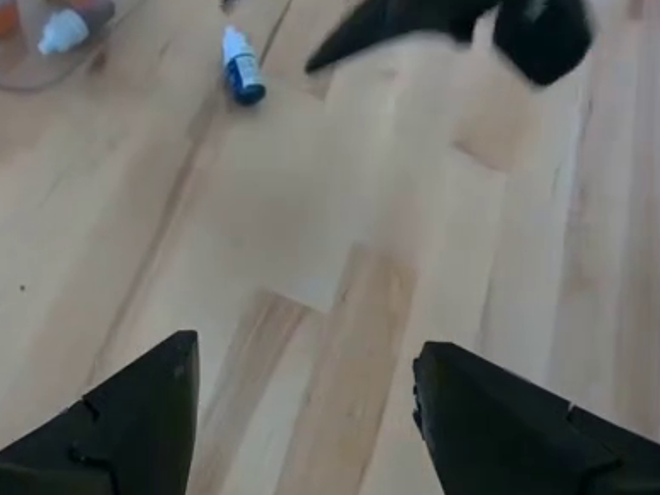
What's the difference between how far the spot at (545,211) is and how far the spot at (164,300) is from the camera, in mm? 111
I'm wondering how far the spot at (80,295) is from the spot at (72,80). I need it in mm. 124
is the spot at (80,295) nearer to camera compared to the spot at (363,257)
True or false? True
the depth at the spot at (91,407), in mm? 68
